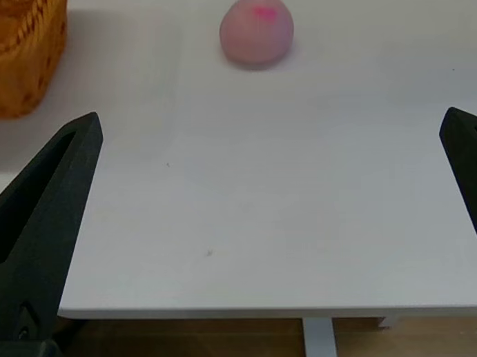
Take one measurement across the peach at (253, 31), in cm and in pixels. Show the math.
Actual size ≈ 6.2 cm
Opposite edges: (219, 31), (293, 31)
Apparent size = 293 - 219 = 74 px
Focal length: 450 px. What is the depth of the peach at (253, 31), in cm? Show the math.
Depth = focal length × actual size / apparent size = 450 × 6.2 / 74 = 37.7 cm
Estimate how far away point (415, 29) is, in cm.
41.4
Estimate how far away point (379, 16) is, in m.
0.427
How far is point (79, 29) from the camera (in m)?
0.420
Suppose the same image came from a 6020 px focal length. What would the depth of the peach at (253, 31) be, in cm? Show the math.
Depth = focal length × actual size / apparent size = 6020 × 6.2 / 74 = 504.4 cm
